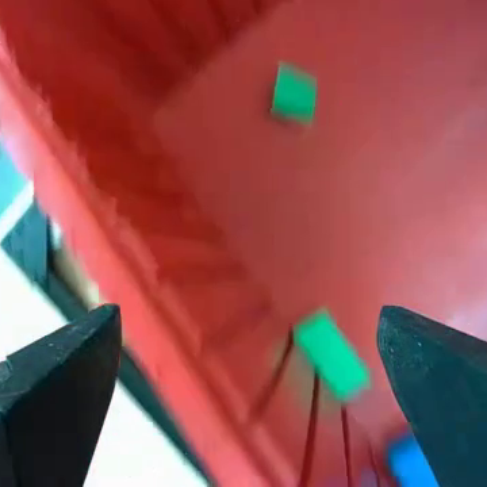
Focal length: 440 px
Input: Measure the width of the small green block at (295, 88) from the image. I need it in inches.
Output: 1.3
